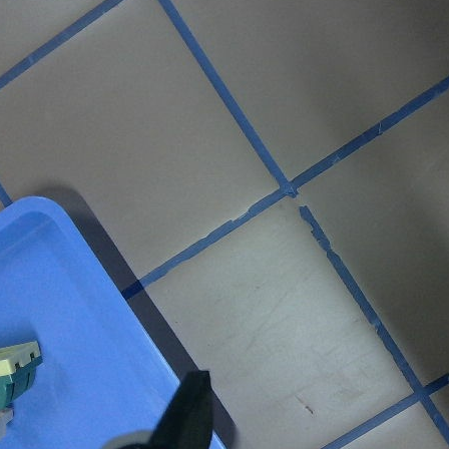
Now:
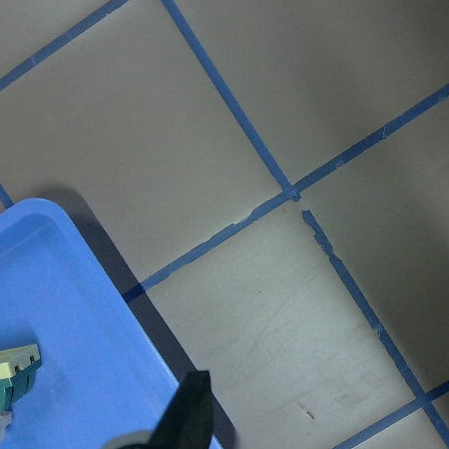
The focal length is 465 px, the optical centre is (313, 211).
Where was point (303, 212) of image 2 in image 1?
[300, 209]
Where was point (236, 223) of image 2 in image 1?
[233, 220]
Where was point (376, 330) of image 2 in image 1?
[374, 324]
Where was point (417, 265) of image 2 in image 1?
[414, 259]
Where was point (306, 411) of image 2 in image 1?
[304, 405]
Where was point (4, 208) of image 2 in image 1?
[3, 207]
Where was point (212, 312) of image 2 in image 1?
[211, 308]
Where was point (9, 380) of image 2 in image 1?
[10, 377]
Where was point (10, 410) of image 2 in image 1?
[11, 407]
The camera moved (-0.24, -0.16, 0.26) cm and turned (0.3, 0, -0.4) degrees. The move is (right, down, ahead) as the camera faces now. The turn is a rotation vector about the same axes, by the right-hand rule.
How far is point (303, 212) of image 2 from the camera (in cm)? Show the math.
In image 1: (300, 209)
Lens distortion: small
With the camera's turn undone = (300, 209) rotated by (-0.3, 0, 0.4) degrees = (300, 211)
Disparity in x = 300 − 303 = -3 px, too small to triangulate
Depth ≈ 44.0 cm
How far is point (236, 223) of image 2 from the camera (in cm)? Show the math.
In image 1: (233, 220)
Lens distortion: small
With the camera's turn undone = (233, 220) rotated by (-0.3, 0, 0.4) degrees = (233, 222)
Disparity in x = 233 − 236 = -3 px, too small to triangulate
Depth ≈ 44.4 cm
